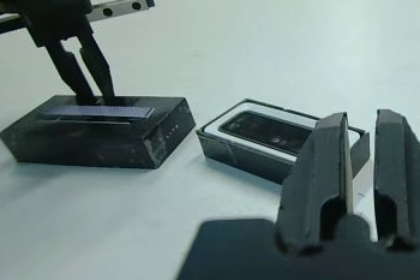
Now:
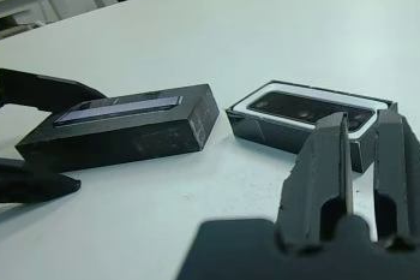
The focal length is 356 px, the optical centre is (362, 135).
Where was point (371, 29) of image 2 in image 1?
[350, 40]
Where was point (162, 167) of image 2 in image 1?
[127, 187]
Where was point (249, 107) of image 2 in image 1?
[220, 129]
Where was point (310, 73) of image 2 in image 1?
[285, 87]
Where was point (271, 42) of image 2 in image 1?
[247, 48]
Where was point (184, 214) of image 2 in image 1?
[148, 243]
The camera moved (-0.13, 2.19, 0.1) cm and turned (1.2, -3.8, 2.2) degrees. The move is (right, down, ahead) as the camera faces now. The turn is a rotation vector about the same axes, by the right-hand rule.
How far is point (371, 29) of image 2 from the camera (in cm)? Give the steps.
Same point in image 1: (350, 40)
Lens distortion: small
Without the rotation = (350, 40) rotated by (-1.2, 3.8, -2.2) degrees = (370, 48)
Disparity in y = 48 − 29 = 19 px
Pixels from centre = 48 − 135 = -87 px
Depth = (focal length × move down − pixels from centre × move ahead) ÷ disparity = (356 × 2.19 − (-87) × 0.1) ÷ 19 = (779.64 − (-8.7)) ÷ 19 = 788.34 ÷ 19 = 41.5 cm
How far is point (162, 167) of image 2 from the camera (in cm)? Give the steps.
Same point in image 1: (127, 187)
Lens distortion: small
Without the rotation = (127, 187) rotated by (-1.2, 3.8, -2.2) degrees = (161, 201)
Disparity in y = 201 − 167 = 34 px
Pixels from centre = 201 − 135 = 66 px
Depth = (focal length × move down − pixels from centre × move ahead) ÷ disparity = (356 × 2.19 − 66 × 0.1) ÷ 34 = (779.64 − 6.6) ÷ 34 = 773.04 ÷ 34 = 22.7 cm
